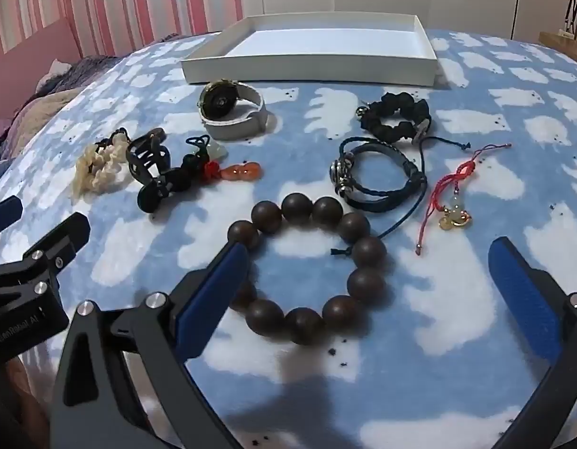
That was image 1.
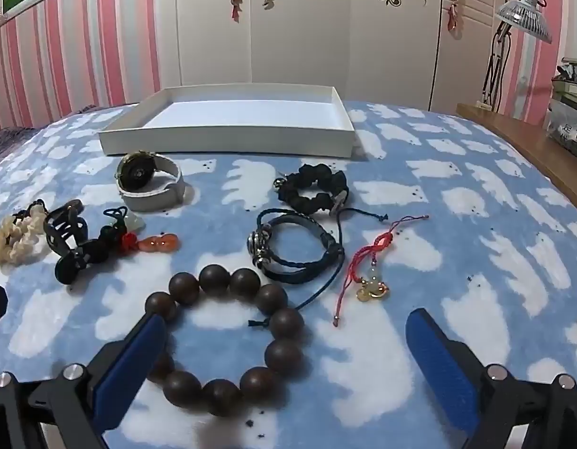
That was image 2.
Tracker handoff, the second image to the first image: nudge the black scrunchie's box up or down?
Up.
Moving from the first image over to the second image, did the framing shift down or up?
Up.
